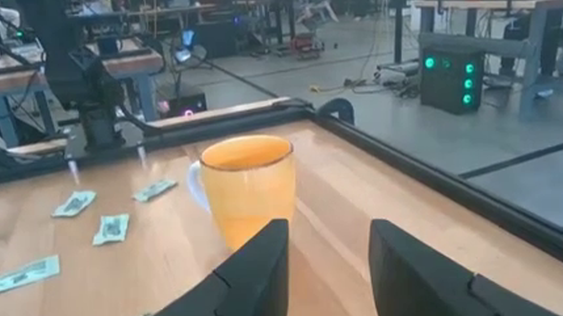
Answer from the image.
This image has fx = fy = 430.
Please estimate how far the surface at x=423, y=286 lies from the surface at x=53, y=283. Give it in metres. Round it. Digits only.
0.42
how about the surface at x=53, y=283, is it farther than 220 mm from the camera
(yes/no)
Yes.
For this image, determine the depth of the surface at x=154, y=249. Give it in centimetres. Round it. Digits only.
44
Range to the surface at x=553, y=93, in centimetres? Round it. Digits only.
363
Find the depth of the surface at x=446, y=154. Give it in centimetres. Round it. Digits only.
268
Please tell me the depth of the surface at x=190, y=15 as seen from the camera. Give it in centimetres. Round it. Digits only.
444
